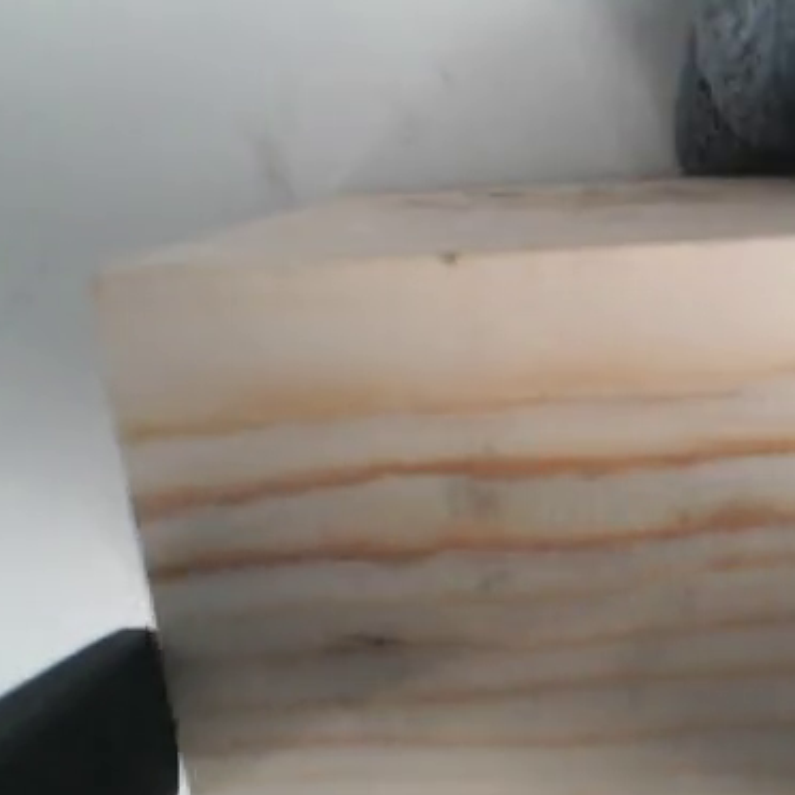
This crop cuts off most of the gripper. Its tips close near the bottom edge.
> How far does the cube sit from the gripper fingertips? A rough figure will do. Reply in plain English.
Estimated at 3 centimeters.
